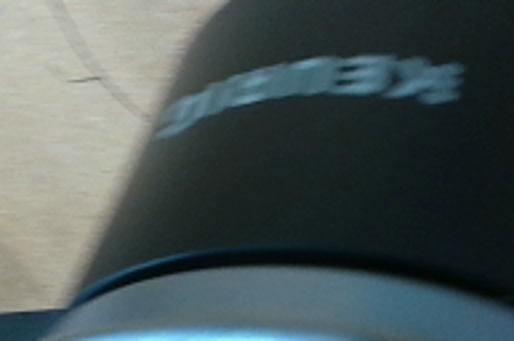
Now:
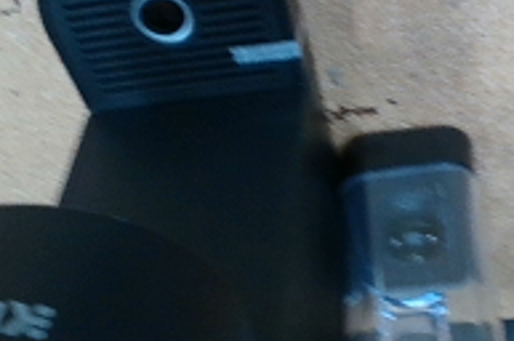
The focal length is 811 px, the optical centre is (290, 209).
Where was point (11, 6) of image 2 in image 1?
out of view
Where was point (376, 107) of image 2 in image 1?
out of view
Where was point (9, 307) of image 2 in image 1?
[393, 65]
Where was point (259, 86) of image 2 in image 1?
out of view
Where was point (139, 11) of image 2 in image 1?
out of view
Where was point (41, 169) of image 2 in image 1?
hidden
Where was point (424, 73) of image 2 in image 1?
out of view
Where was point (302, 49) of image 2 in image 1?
out of view
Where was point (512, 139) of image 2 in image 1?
out of view
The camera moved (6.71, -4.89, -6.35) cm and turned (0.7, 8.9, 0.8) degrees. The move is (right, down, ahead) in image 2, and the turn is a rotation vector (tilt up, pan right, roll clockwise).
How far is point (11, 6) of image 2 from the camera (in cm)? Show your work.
In image 1: out of view, so can't triangulate
Depth by eye ≈ 42.1 cm
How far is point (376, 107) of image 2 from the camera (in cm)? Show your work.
In image 1: out of view, so can't triangulate
Depth by eye ≈ 45.5 cm
